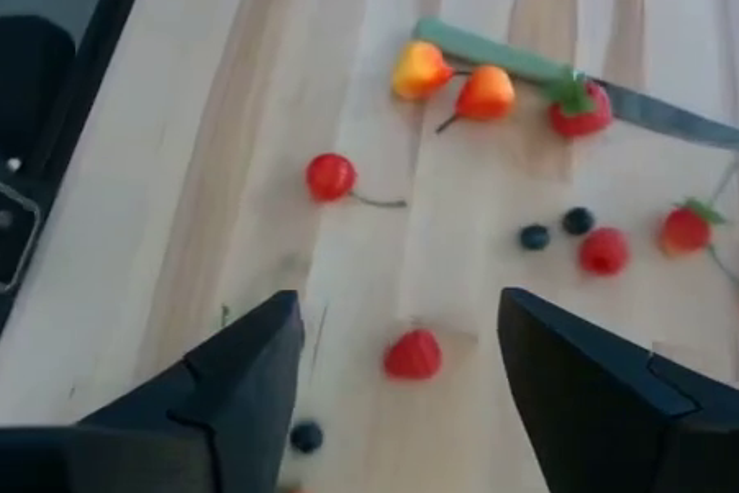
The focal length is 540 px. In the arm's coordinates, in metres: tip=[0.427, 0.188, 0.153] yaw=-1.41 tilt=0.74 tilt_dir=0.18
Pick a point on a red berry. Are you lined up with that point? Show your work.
Red berry: pixel (413, 354)
Spot straight below the gripper: (387, 391)
Error right in the image ≈ 0.013 m
Error up in the image ≈ 0.015 m
Image right, in the arm's axes = (cos(yaw), sin(yaw)) = (cos(-1.41), sin(-1.41)) = (0.160, -0.987)
Image up, in the arm's axes = (-sin(yaw), cos(yaw)) = (0.987, 0.160)
Move = error right × image right + error up × image up = 0.013 × (0.160, -0.987) + 0.015 × (0.987, 0.160) = (0.017, -0.010) m
New position = tip + move = (0.427, 0.188) + (0.017, -0.010) = (0.444, 0.178) m
Length of the move = √(0.017² + (-0.010)²) = 0.01972 m
Lined up (within 0.02 m)? 0.01972 < 0.02, so yes
